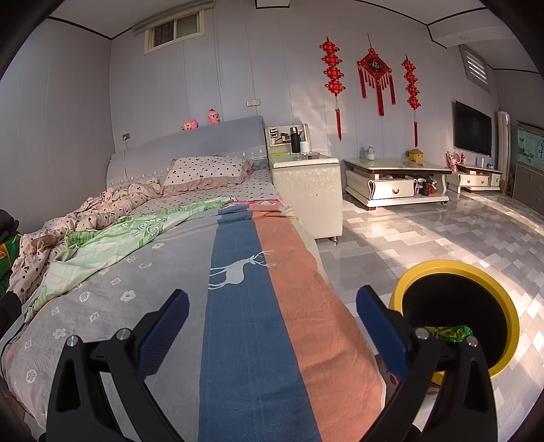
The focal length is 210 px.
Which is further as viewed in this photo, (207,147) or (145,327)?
(207,147)

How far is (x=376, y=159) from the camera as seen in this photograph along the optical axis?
2.211m

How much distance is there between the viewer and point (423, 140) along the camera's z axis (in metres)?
2.256

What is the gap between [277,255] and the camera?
1.586 feet

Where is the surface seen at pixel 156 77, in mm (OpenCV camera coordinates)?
(-1453, -1935, 1780)

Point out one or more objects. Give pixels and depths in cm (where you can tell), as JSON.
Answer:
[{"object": "round bin", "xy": [510, 316]}, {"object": "white deer", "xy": [238, 270], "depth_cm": 44.5}, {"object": "bed", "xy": [163, 272], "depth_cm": 49.7}, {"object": "glossy tiled floor", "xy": [425, 234], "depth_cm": 140.8}, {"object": "soft woven blanket", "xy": [244, 306], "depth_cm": 34.6}]

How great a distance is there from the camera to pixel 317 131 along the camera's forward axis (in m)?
2.232

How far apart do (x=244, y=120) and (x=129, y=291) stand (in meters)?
2.098

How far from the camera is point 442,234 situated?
1360 mm

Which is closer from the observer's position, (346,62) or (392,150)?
(346,62)

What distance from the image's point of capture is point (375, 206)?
1.969 meters

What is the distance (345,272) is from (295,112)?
1891mm

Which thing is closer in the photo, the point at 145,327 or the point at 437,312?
the point at 145,327

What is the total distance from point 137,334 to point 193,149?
7.303 feet

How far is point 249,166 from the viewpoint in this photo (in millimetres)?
1858

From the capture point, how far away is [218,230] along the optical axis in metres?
0.678

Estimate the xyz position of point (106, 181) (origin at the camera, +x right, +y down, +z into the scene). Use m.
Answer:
(-2.060, -0.634, 1.950)

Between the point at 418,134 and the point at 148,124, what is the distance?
3.669 meters
